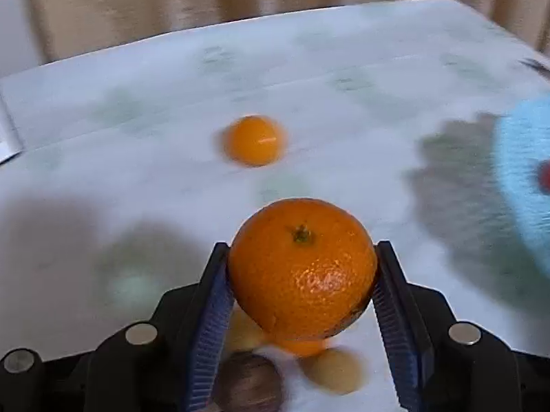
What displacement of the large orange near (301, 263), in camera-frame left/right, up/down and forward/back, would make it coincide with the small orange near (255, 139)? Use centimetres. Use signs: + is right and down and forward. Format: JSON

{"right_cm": -3.3, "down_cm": -3.2, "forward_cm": 20.8}

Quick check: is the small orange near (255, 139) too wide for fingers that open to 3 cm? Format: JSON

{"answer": true}

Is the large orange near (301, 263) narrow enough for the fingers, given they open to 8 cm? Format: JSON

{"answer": true}

